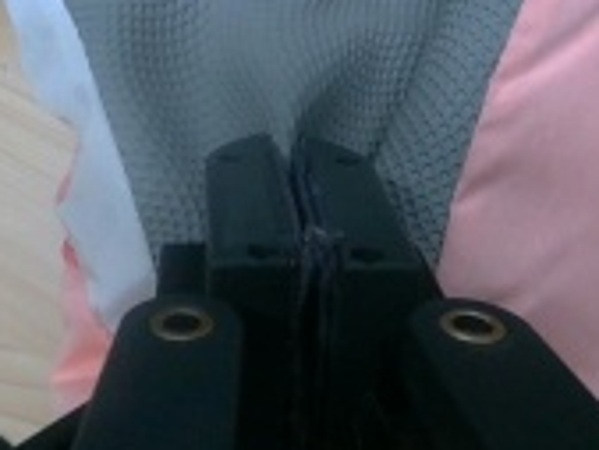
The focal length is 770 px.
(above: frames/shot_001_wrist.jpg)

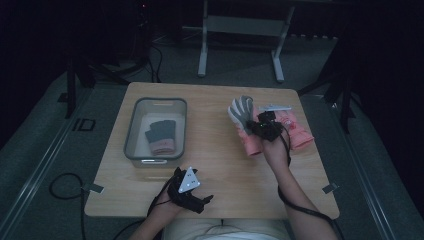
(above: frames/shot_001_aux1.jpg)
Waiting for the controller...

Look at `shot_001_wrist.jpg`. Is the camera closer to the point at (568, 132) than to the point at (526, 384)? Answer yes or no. no
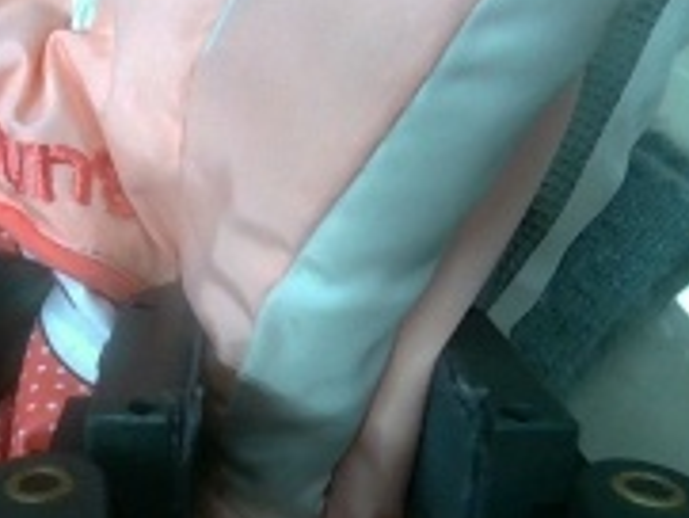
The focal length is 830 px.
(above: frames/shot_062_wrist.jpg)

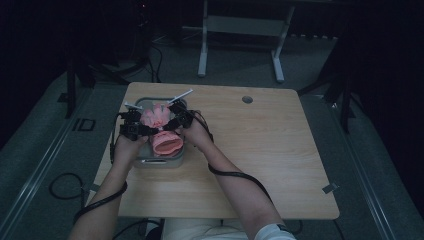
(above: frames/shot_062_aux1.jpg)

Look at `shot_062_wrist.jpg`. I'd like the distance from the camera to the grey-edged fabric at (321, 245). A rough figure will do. 7 cm
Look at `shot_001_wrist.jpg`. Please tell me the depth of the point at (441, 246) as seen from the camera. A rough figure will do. 11 cm
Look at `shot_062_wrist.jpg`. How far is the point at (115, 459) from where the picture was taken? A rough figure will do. 7 cm
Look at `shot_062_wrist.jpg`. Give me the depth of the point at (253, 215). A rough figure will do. 8 cm
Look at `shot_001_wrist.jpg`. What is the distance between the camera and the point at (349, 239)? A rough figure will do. 8 cm
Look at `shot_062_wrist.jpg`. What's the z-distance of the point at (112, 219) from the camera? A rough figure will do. 8 cm
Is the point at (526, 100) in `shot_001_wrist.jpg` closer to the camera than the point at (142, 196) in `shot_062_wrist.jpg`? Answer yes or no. no
